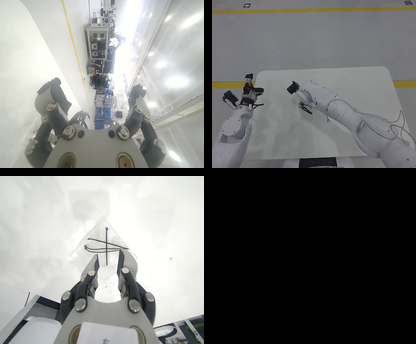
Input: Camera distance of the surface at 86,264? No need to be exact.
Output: 0.19 m
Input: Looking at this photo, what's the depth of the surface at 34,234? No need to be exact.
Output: 0.15 m
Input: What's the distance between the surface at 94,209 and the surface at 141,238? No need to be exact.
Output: 0.11 m
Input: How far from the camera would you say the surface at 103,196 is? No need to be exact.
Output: 0.12 m
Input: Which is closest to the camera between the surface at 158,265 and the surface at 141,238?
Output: The surface at 141,238
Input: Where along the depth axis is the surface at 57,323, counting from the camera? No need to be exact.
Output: 0.31 m
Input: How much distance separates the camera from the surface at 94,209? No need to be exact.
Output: 0.13 m
